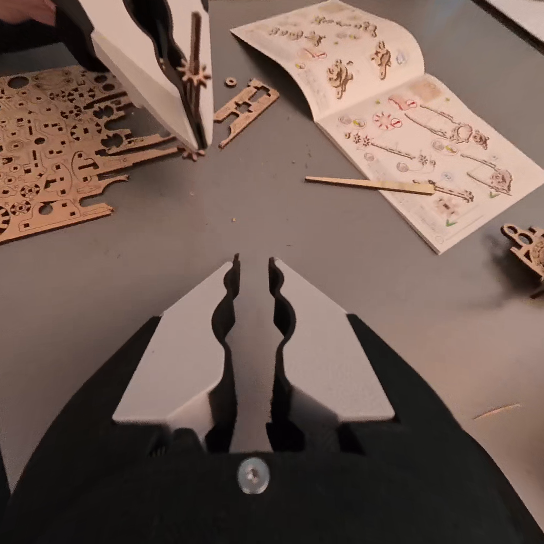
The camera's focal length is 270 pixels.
In this photo, of point x=15, y=382 and point x=530, y=246, the more distant one is point x=530, y=246.
Taking depth into account, point x=500, y=115 and point x=530, y=246 are 15 cm apart.
Point x=15, y=382 lies at a distance from point x=227, y=224 of about 16 cm.
Point x=308, y=394 appears at a camera distance of 7 cm.
Of point x=207, y=142 and point x=500, y=115, the more distant from the viewpoint is point x=500, y=115.
Point x=308, y=394 and point x=122, y=332 sit about 14 cm from each other.
The z-distance from the camera to point x=227, y=224 is 20 cm.
